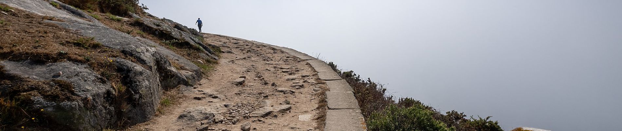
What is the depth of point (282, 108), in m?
4.840
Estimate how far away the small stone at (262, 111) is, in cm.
465.6
